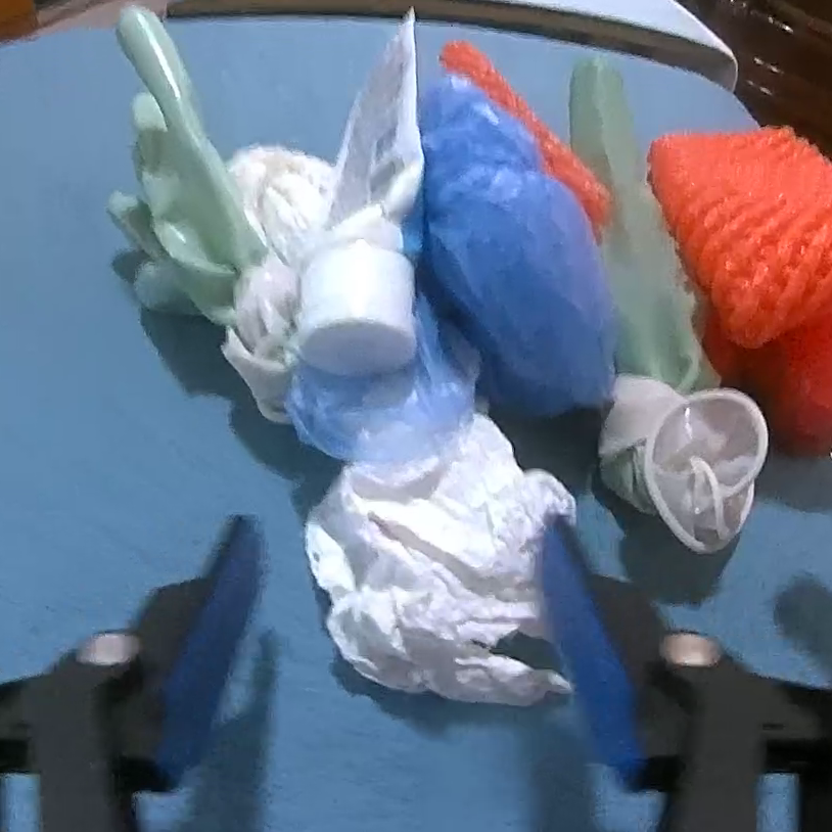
Is the blue bag @ 512,259 narrow enough to grasp if the fingers open to 0.07 m?
[a] No [b] Yes
-> [b]
From what you can see on screen, is the blue bag @ 512,259 up or down from the white tissue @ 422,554?
[a] down [b] up
-> [b]
